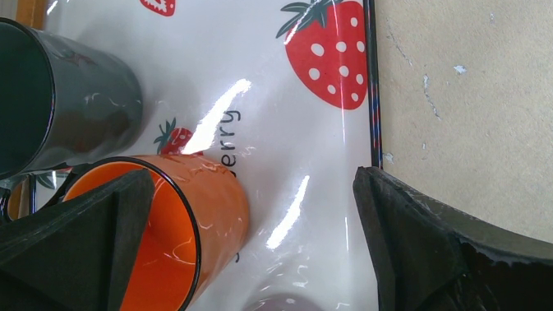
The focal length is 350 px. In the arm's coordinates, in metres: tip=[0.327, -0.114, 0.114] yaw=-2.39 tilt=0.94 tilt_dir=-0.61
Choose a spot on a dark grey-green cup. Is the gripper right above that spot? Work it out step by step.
Dark grey-green cup: at (36, 96)
Spot straight below the gripper: (298, 165)
Error right in the picture ≈ -0.191 m
Error up in the picture ≈ 0.048 m
Picture right, in the arm's axes = (cos(yaw), sin(yaw)) = (cos(-2.39), sin(-2.39)) = (-0.731, -0.683)
Picture up, in the arm's axes = (-sin(yaw), cos(yaw)) = (0.683, -0.731)
Move = error right × picture right + error up × picture up = -0.191 × (-0.731, -0.683) + 0.048 × (0.683, -0.731) = (0.172, 0.095) m
Goal = tip + move = (0.327, -0.114) + (0.172, 0.095) = (0.499, -0.019) m
Distance to move = √(0.172² + 0.095²) = 0.196 m
Lined up (within 0.02 m)? 0.196 ≥ 0.02, so no
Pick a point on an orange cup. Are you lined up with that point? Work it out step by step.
Orange cup: at (174, 276)
Spot straight below the gripper: (298, 165)
Error right in the picture ≈ -0.069 m
Error up in the picture ≈ -0.066 m
Picture right, in the arm's axes = (cos(yaw), sin(yaw)) = (cos(-2.39), sin(-2.39)) = (-0.731, -0.683)
Picture up, in the arm's axes = (-sin(yaw), cos(yaw)) = (0.683, -0.731)
Move = error right × picture right + error up × picture up = -0.069 × (-0.731, -0.683) + (-0.066) × (0.683, -0.731) = (0.005, 0.095) m
Goal = tip + move = (0.327, -0.114) + (0.005, 0.095) = (0.332, -0.019) m
Distance to move = √(0.005² + 0.095²) = 0.095 m
Lined up (within 0.02 m)? 0.095 ≥ 0.02, so no
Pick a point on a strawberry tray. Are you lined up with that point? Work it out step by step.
Strawberry tray: at (232, 11)
Spot straight below the gripper: (298, 165)
Error right in the picture ≈ -0.047 m
Error up in the picture ≈ 0.109 m
Picture right, in the arm's axes = (cos(yaw), sin(yaw)) = (cos(-2.39), sin(-2.39)) = (-0.731, -0.683)
Picture up, in the arm's axes = (-sin(yaw), cos(yaw)) = (0.683, -0.731)
Move = error right × picture right + error up × picture up = -0.047 × (-0.731, -0.683) + 0.109 × (0.683, -0.731) = (0.109, -0.048) m
Goal = tip + move = (0.327, -0.114) + (0.109, -0.048) = (0.436, -0.162) m
Distance to move = √(0.109² + (-0.048)²) = 0.119 m
Lined up (within 0.02 m)? 0.119 ≥ 0.02, so no
